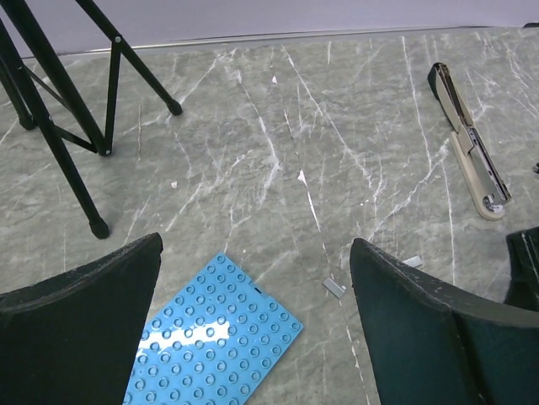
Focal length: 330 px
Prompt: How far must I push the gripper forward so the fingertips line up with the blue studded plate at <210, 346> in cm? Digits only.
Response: 2.1

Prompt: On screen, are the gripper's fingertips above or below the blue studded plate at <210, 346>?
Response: above

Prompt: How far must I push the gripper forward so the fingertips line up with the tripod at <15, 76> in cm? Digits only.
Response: 16.8

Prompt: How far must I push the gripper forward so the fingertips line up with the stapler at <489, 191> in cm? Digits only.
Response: 22.9

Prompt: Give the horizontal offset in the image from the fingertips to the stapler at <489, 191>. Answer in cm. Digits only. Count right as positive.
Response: 31.5

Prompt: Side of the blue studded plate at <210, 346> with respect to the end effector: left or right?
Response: left

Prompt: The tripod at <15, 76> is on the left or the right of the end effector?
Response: left

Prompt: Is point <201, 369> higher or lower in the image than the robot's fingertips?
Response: lower

